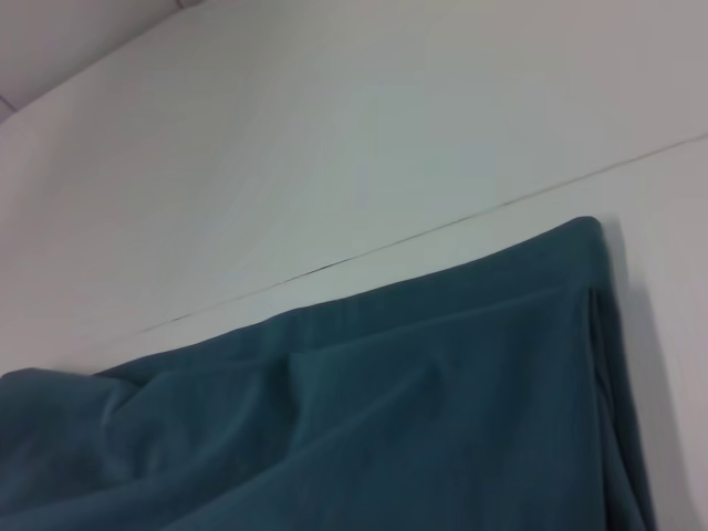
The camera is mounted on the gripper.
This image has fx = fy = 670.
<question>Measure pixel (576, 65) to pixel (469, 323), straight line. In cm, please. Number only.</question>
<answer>18</answer>
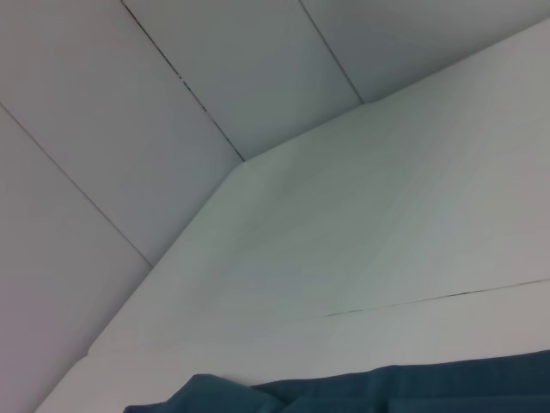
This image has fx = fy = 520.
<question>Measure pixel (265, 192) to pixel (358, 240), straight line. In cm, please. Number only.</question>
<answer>40</answer>
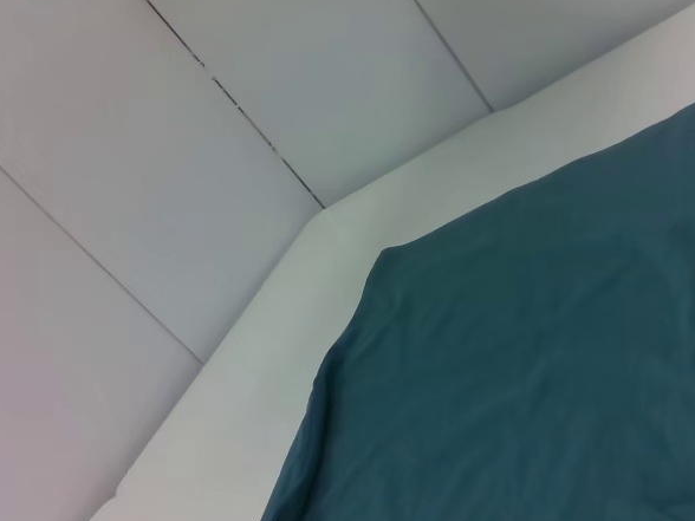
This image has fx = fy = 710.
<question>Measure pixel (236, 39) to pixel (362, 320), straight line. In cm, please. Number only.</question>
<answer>55</answer>
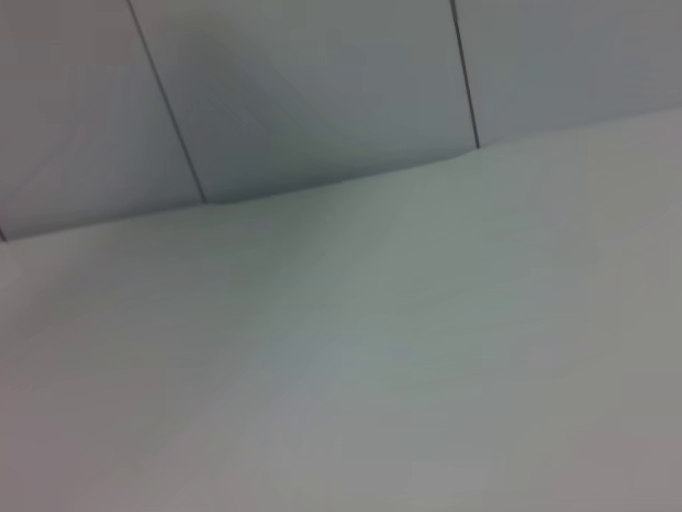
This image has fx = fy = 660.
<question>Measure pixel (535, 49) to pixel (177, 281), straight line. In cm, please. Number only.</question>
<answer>48</answer>
